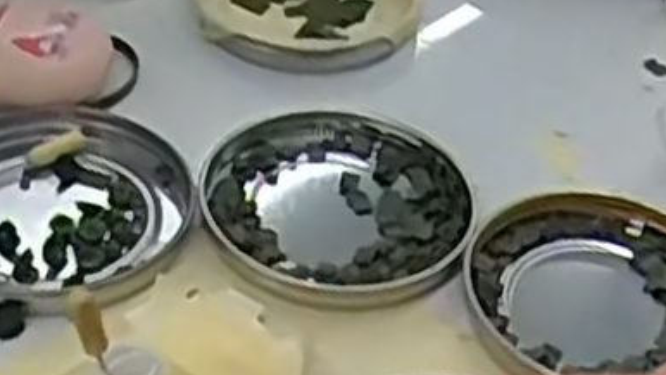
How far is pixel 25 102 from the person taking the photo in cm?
38.5

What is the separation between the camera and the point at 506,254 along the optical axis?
36.4 centimetres

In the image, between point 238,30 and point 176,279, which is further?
point 238,30

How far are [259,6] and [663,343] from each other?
19.4 cm

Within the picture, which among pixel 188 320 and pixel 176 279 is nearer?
pixel 188 320

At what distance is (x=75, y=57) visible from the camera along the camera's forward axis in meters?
0.387

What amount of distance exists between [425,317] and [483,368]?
22 mm

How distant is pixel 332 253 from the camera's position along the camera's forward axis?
14.20 inches

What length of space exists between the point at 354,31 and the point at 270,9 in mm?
32

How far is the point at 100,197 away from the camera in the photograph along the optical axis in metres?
0.369

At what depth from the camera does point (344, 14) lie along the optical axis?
0.457 m

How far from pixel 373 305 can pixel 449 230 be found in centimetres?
3.6

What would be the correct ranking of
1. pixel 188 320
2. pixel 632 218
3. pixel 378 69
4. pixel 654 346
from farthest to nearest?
pixel 378 69 > pixel 632 218 > pixel 654 346 > pixel 188 320

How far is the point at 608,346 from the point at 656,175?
0.291 feet

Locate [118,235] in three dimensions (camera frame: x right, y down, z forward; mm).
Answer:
(-61, 14, 356)

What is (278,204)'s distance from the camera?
0.373 m

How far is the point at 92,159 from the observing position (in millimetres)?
378

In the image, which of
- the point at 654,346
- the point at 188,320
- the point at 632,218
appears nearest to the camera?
the point at 188,320

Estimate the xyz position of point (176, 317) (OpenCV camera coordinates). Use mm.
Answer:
(-36, 30, 293)

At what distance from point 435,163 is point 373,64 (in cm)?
5.7

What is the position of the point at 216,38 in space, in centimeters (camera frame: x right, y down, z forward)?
(-4.0, -5.1, 43.5)

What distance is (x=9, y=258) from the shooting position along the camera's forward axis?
0.347 meters

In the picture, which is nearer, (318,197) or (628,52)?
(318,197)
